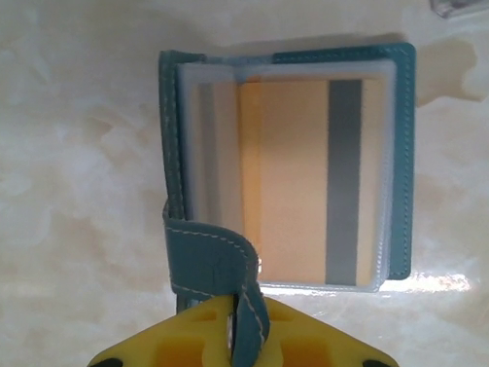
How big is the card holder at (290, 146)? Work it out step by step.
Physical size ~ 10.1 cm
Edge pixels: (287, 53), (287, 285)
Apparent size = 285 - 53 = 232 px
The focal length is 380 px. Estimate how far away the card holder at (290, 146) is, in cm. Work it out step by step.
Depth = focal length * physical size / apparent size = 380 * 10.1 / 232 = 16.5 cm
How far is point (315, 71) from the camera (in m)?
0.154
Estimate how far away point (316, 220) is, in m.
0.161
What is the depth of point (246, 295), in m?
0.083
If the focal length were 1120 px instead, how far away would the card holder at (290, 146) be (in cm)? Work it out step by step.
Depth = focal length * physical size / apparent size = 1120 * 10.1 / 232 = 48.8 cm
